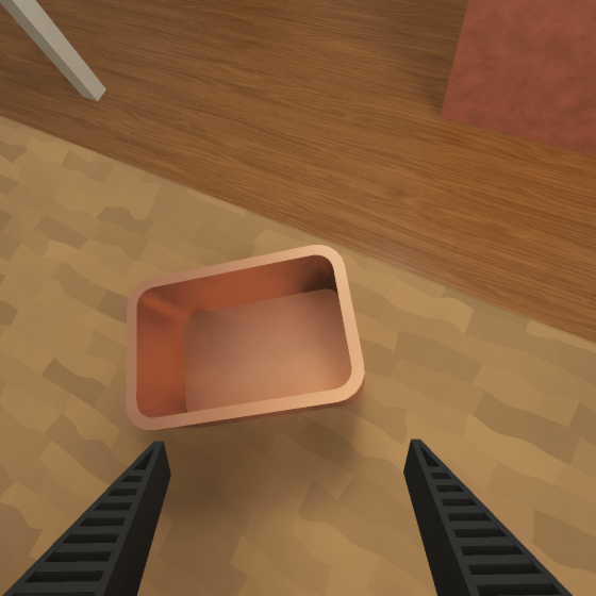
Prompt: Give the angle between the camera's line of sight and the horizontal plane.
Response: 70°

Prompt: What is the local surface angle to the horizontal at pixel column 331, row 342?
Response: 0°

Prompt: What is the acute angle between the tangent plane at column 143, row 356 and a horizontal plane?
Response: 90°

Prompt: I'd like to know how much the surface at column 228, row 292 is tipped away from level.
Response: 90°

